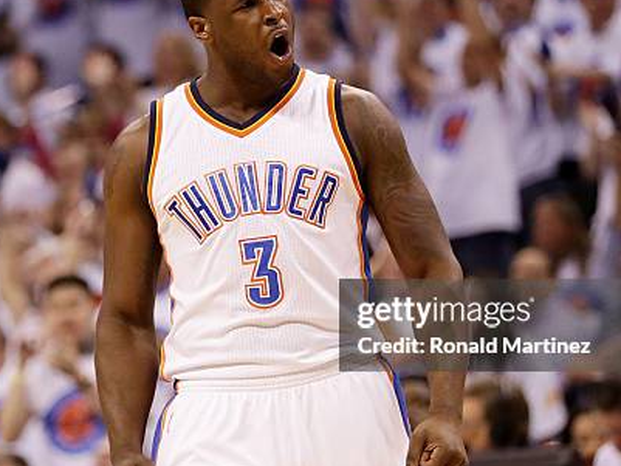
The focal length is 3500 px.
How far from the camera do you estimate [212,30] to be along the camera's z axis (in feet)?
27.6

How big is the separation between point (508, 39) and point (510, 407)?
5.17 metres

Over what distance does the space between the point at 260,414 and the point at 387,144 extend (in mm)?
723

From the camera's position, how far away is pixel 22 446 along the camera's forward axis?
16266 millimetres

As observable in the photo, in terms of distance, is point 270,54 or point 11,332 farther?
point 11,332

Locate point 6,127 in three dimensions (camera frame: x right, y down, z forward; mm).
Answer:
(-2017, -700, 23234)

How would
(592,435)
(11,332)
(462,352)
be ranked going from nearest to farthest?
(462,352) < (592,435) < (11,332)

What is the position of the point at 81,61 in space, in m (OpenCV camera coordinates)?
(-1.63, -1.22, 24.88)

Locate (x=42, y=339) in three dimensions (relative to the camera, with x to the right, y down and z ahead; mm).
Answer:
(-1287, 513, 16796)

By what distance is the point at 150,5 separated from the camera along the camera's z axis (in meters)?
24.2

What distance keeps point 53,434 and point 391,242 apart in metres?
8.09

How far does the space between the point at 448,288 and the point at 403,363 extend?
2016 millimetres

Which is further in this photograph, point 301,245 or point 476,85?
point 476,85

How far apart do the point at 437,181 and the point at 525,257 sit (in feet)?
8.20

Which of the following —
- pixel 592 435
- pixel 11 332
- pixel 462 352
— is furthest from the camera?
pixel 11 332

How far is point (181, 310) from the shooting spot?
27.1 feet

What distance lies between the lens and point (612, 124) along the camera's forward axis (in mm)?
18526

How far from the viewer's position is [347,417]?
7985 millimetres

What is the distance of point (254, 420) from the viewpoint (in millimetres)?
7942

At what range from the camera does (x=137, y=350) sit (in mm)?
8464

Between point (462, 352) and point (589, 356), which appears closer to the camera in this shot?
point (462, 352)

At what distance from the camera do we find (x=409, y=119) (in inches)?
780

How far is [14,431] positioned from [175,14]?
8.28 m
